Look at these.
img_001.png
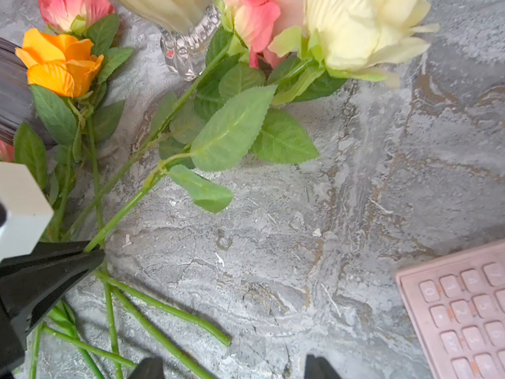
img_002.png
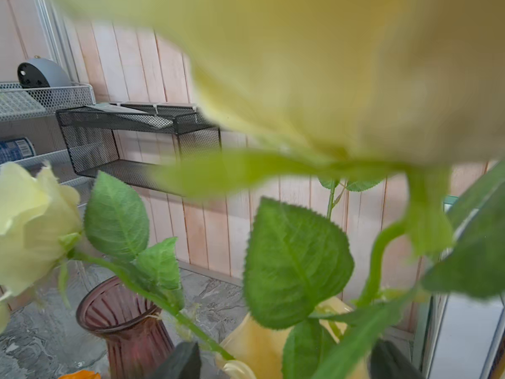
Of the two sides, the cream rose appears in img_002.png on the left.
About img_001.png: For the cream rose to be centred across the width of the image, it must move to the left.
